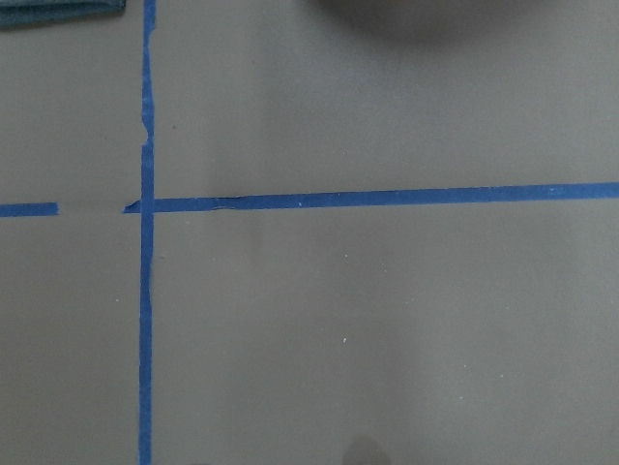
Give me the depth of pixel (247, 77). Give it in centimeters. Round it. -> It's about 32 cm away.
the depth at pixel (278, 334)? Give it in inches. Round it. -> Estimated at 12 in.
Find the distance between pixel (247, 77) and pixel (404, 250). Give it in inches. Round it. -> About 7 in, straight-line.
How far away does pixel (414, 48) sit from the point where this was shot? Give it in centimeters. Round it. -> Estimated at 31 cm.
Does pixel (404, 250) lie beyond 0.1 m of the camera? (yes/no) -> yes
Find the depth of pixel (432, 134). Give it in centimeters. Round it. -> I'd say 30 cm.
